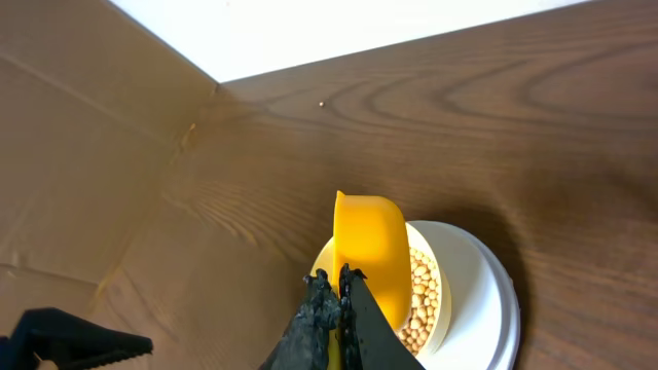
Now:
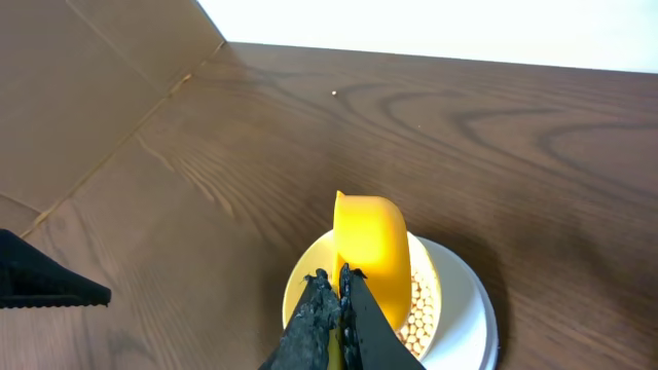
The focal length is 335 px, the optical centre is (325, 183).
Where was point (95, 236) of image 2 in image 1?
[145, 294]
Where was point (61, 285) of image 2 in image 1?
[106, 344]
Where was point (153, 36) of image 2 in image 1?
[152, 99]
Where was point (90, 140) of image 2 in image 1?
[123, 208]
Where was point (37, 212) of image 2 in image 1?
[95, 284]
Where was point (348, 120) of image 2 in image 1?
[338, 126]
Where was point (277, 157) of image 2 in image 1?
[283, 179]
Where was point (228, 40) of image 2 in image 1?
[220, 82]
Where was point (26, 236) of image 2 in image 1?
[91, 308]
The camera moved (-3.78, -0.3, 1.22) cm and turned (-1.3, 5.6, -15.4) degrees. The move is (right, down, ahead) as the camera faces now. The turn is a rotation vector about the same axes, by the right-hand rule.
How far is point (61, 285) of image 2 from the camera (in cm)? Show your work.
In image 1: (106, 344)
Lens distortion: small
Corrected for the turn = (106, 344) rotated by (1.3, -5.6, 15.4) degrees = (21, 274)
Parallax in x = 21 - 61 = -40 px
Pixels from centre = 21 - 325 = -304 px
Depth = (focal length * move right - pixels from centre * move ahead) / parallax = (335 * (-3.78) - (-304) * 1.22) / (-40) = (-1266.3 - (-370.88)) / (-40) = -895.42 / (-40) = 22.4 cm
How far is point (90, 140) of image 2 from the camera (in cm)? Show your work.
In image 1: (123, 208)
Lens distortion: small
Corrected for the turn = (123, 208) rotated by (1.3, -5.6, 15.4) degrees = (77, 139)
Parallax in x = 77 - 90 = -13 px
Pixels from centre = 77 - 325 = -248 px
Depth = (focal length * move right - pixels from centre * move ahead) / parallax = (335 * (-3.78) - (-248) * 1.22) / (-13) = (-1266.3 - (-302.56)) / (-13) = -963.74 / (-13) = 74.1 cm
